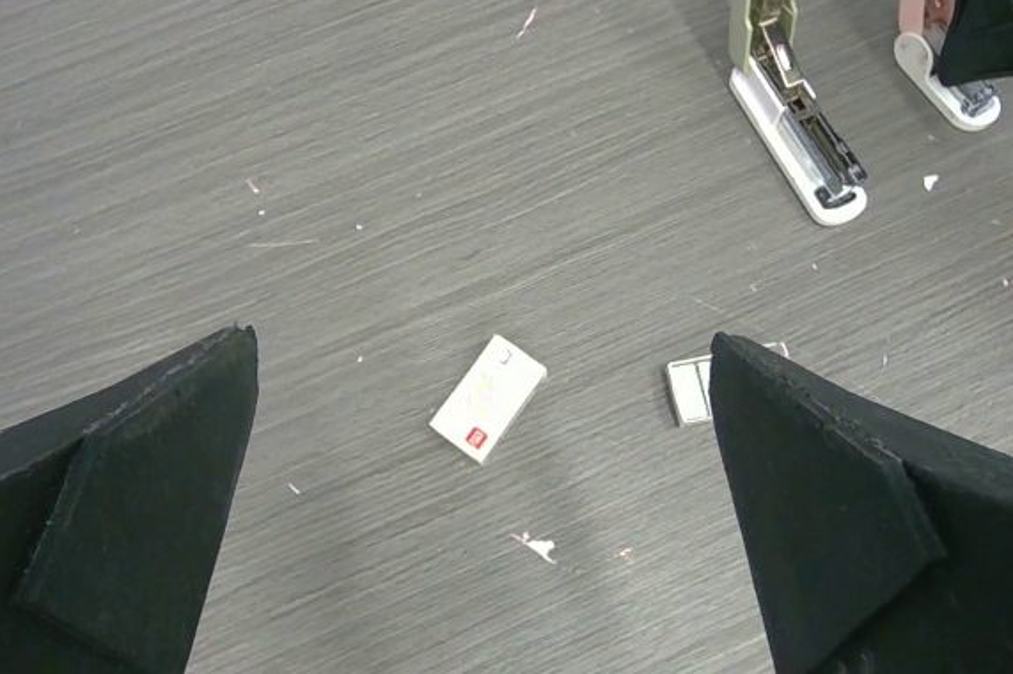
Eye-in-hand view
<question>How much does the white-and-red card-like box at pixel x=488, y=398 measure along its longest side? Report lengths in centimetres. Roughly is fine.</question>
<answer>5 centimetres</answer>
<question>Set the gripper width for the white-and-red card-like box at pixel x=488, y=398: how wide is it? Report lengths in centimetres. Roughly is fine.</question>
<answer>3 centimetres</answer>
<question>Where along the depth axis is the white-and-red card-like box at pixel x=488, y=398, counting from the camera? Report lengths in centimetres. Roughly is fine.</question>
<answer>36 centimetres</answer>
